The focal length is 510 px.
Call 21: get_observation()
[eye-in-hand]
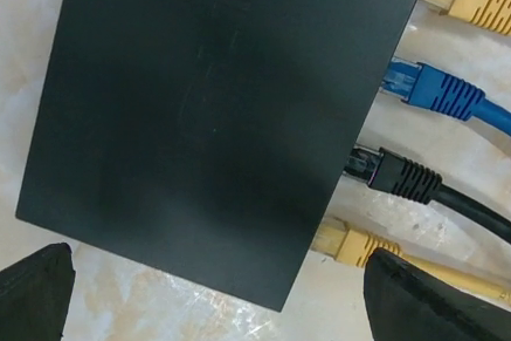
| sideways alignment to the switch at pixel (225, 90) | 0.004 metres to the right. |
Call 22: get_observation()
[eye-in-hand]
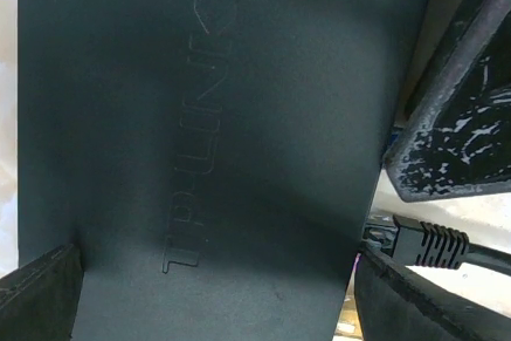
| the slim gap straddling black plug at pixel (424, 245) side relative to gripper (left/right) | Right. |
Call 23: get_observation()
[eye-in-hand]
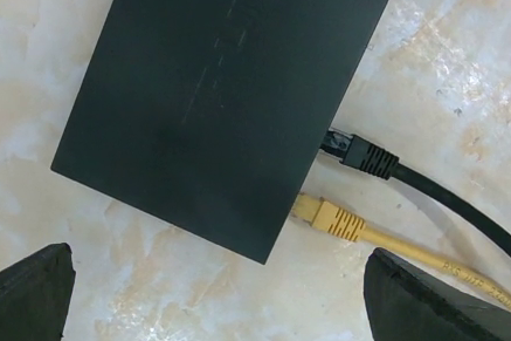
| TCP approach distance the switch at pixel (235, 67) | 0.086 metres. |
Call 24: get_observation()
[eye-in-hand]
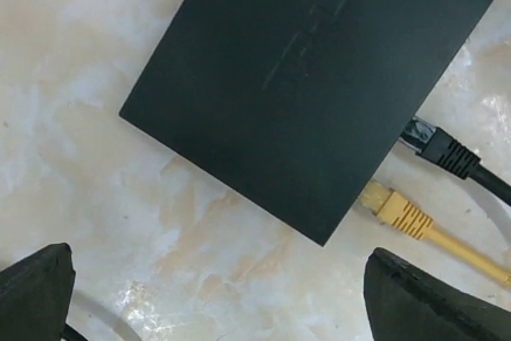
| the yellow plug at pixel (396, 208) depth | 0.206 metres. |
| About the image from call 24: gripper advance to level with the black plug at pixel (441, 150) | 0.061 metres. |
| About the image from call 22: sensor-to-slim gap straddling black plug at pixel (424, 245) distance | 0.149 metres. |
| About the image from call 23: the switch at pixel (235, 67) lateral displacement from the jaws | 0.009 metres to the right. |
